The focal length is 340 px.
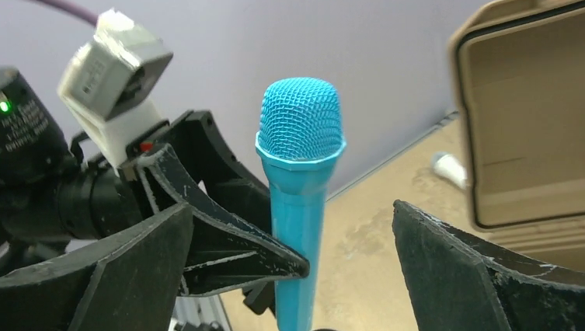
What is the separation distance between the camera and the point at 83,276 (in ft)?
0.242

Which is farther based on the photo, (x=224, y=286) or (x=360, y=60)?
(x=360, y=60)

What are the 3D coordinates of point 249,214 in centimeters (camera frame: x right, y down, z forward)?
(-3.2, 3.6, 24.9)

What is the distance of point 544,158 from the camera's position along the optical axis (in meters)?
0.360

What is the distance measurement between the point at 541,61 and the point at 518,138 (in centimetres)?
8.1

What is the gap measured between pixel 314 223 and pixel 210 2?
51.1 centimetres

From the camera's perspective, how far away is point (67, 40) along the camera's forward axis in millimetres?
521

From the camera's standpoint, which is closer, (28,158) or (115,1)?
(28,158)

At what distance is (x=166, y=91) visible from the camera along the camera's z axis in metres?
0.607

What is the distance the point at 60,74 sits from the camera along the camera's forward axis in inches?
21.03

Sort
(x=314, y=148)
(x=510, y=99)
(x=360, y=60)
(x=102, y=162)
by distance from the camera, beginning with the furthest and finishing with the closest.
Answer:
(x=360, y=60) → (x=510, y=99) → (x=102, y=162) → (x=314, y=148)

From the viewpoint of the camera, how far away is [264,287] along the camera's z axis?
1.207 ft

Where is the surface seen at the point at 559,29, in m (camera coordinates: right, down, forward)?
(0.223, -0.114, 0.279)

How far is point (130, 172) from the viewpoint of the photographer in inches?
7.15

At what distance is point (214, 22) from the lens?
1.950 ft

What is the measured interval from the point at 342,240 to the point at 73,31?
1.933ft

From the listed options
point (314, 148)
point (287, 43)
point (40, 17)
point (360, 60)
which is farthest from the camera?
point (360, 60)

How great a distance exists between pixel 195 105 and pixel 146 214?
476 mm

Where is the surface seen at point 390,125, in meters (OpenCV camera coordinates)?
(0.247, -0.101, 0.853)

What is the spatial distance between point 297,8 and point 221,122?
0.867 ft

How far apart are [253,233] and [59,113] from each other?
20.26 inches

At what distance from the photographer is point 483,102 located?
319 mm
